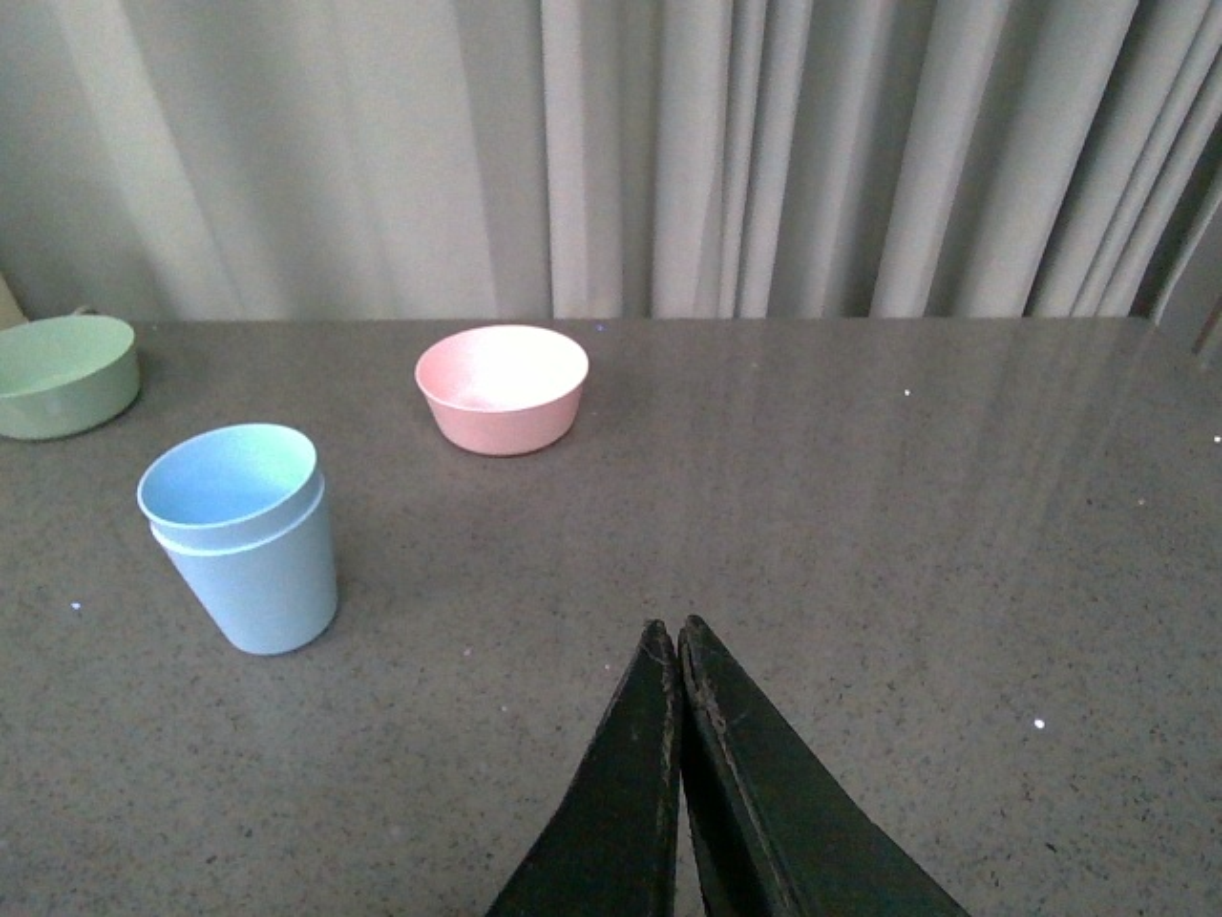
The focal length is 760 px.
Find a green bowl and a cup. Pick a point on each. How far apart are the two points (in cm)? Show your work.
Green bowl: pixel (90, 354), depth ≈ 59.0 cm
Cup: pixel (231, 501), depth ≈ 38.2 cm
Offset across the image ≈ 24.1 cm
Depth offset = 59.0 - 38.2 = 20.8 cm
Straight-line distance = √(offset across the image² + depth offset²) = √(24.1² + 20.8²) = 31.8 cm
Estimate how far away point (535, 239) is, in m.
0.67
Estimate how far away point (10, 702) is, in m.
0.36
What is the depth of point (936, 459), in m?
0.52
